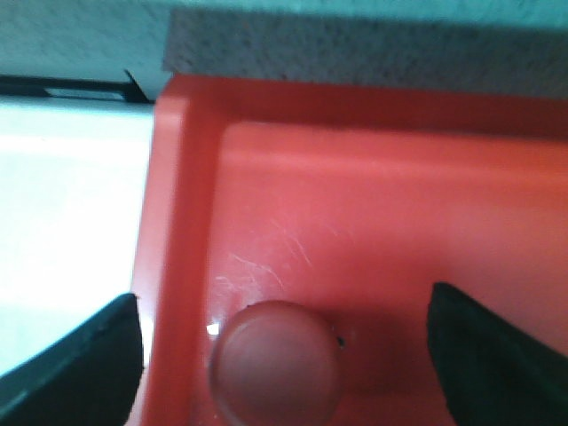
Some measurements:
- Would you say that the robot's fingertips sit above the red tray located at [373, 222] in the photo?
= Nope.
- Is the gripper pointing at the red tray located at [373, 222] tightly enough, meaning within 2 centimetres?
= Nope.
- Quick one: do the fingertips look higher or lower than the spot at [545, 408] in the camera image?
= Higher.
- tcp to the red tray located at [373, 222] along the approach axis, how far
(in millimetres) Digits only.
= 93
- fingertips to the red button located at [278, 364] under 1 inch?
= Yep.
